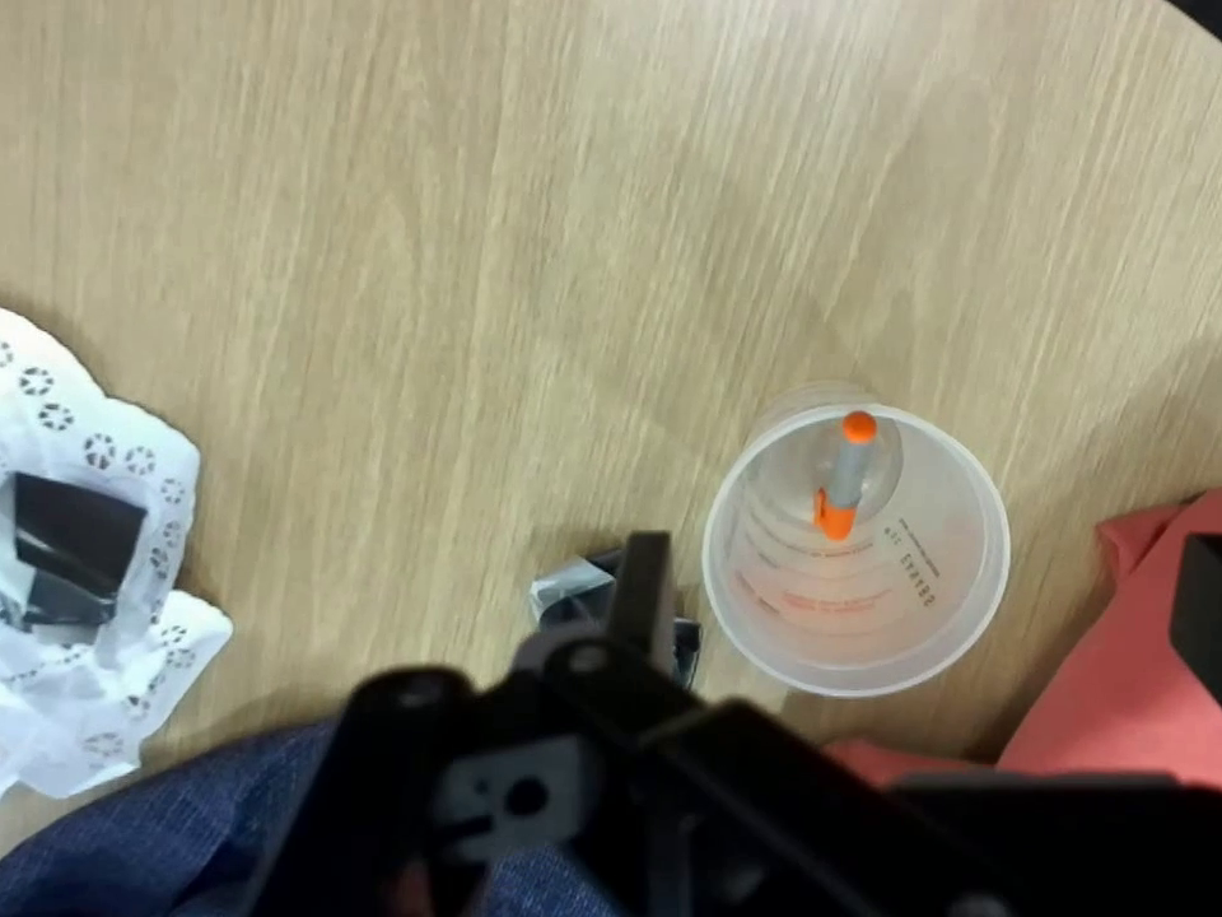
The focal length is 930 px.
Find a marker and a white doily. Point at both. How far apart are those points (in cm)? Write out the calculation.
Marker: pixel (836, 498), depth ≈ 33.5 cm
White doily: pixel (45, 711), depth ≈ 38.2 cm
Offset across the image ≈ 33.1 cm
Depth offset = 38.2 - 33.5 = 4.7 cm
Straight-line distance = √(offset across the image² + depth offset²) = √(33.1² + 4.7²) = 33.4 cm
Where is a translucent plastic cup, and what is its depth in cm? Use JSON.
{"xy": [854, 615], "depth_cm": 32.3}
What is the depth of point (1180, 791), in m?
0.096
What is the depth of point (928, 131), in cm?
35.1
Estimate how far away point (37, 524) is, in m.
0.347
